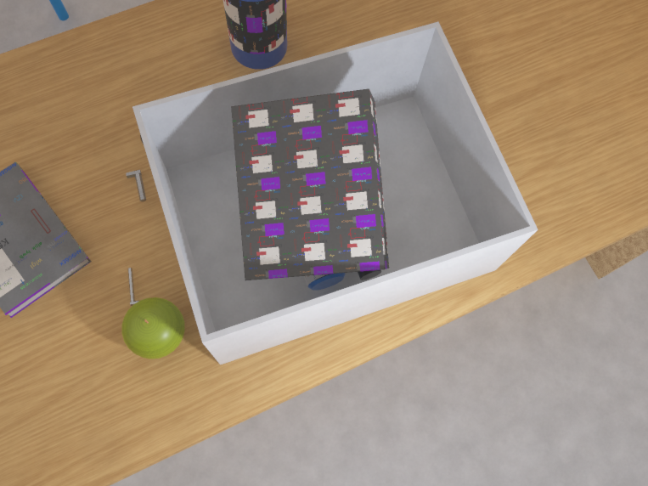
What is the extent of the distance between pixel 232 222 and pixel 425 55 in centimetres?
35.3

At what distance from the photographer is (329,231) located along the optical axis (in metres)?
0.744

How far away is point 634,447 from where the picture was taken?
1492 millimetres

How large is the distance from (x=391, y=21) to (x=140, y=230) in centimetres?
51.2

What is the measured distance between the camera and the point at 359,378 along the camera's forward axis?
1.517 m

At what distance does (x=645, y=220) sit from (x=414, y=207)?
1.113 ft

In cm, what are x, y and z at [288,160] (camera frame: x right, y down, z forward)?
(-4.2, -9.6, 75.4)

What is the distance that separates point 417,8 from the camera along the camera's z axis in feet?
3.424

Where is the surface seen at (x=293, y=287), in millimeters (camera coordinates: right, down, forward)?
(-42, 61, 886)

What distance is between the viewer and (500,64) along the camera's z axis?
101.7cm

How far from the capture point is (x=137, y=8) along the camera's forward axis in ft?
3.356

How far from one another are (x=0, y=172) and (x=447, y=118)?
62.5 cm

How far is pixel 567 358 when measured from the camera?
1552 mm

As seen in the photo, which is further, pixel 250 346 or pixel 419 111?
pixel 419 111

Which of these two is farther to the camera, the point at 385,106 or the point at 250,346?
the point at 385,106

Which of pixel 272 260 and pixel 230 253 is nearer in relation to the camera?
pixel 272 260

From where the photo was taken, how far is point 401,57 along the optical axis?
87.0cm
